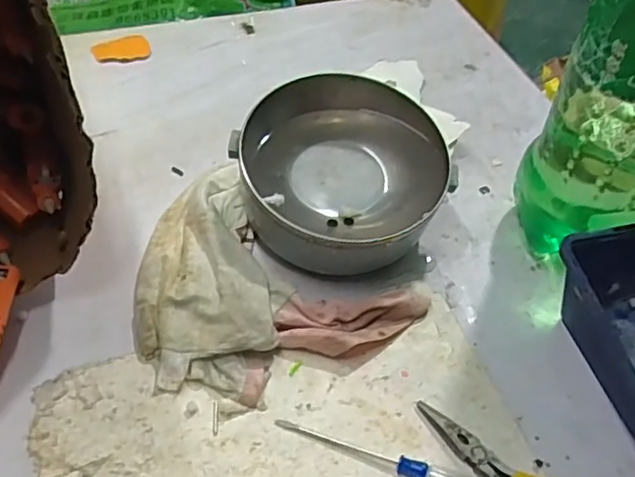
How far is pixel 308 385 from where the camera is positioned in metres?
0.385

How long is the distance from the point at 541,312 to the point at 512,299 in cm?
2.1

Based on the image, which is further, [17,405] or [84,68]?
[84,68]

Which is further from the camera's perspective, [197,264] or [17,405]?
[197,264]

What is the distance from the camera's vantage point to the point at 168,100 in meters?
0.554

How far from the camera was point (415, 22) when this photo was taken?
0.653 metres

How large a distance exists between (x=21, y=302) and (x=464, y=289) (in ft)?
0.987

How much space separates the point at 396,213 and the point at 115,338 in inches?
8.01

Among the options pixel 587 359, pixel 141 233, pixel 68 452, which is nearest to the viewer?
pixel 68 452

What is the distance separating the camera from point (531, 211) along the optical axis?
46.9 cm

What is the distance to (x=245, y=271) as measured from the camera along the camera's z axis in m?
0.406

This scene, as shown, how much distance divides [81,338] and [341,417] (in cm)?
17.2

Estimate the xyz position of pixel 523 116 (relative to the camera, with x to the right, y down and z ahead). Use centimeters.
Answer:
(18.9, -11.2, 57.2)

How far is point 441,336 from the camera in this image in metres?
0.415

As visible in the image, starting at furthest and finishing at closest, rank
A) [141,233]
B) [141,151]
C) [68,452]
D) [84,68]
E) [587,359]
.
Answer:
[84,68] → [141,151] → [141,233] → [587,359] → [68,452]

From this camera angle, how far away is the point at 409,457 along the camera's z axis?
1.172ft

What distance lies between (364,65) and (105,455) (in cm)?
41.6

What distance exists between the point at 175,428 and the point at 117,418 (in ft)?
0.114

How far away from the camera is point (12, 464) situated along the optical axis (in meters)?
0.338

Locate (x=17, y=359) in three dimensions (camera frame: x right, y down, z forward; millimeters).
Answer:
(-184, 75, 380)

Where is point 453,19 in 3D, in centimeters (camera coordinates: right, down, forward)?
(14.4, -23.2, 66.1)

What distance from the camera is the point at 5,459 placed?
0.340m

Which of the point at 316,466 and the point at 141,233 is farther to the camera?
the point at 141,233
